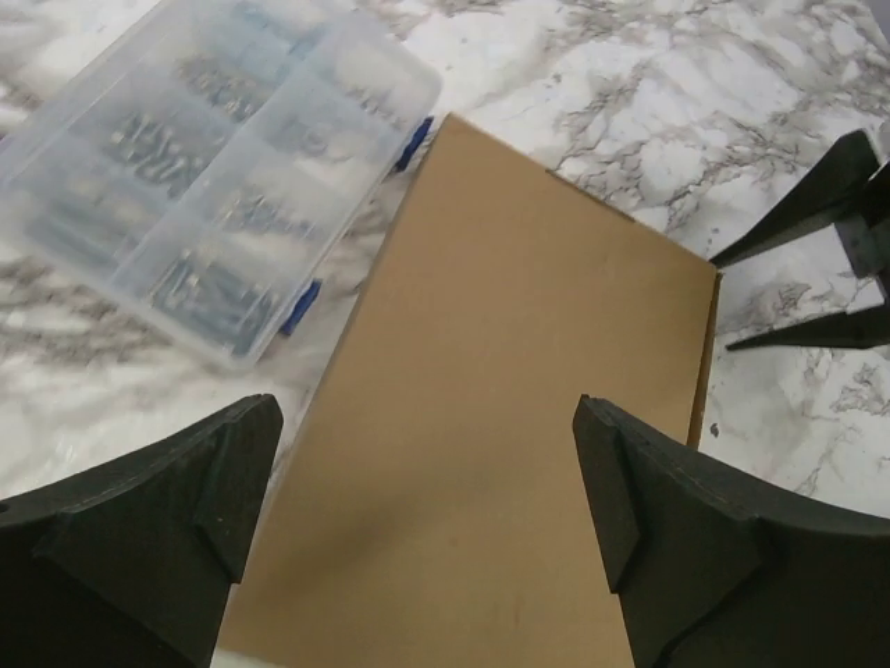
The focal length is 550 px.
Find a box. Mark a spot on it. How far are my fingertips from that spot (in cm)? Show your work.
Where the fingertips would meet: pixel (424, 410), depth: about 14.9 cm
Box: pixel (192, 174), depth: about 28.8 cm
Forward = object depth - fingertip depth = 28.8 - 14.9 = 13.9 cm
Right of the fingertips: about -13.0 cm
Down from the fingertips: about -10.7 cm
Distance = sqrt(forward^2 + right^2 + down^2) = sqrt(13.9^2 + (-13.0)^2 + (-10.7)^2) = 21.8 cm
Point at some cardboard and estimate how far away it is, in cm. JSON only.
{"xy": [427, 539], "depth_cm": 22.4}
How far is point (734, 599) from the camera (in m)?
0.07
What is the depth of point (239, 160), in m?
0.30
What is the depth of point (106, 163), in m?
0.27
